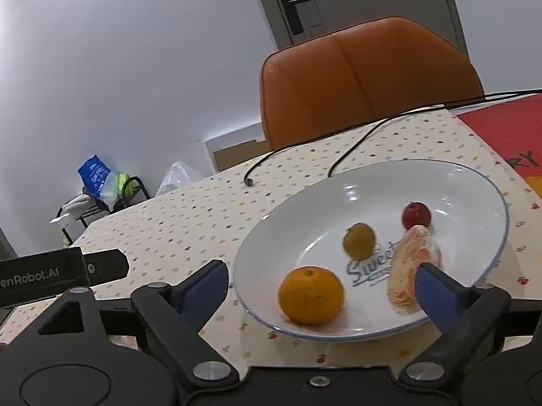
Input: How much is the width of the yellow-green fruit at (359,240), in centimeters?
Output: 2.9 centimeters
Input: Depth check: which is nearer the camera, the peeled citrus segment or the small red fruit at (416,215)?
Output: the peeled citrus segment
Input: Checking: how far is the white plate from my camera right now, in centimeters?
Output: 28.7 centimeters
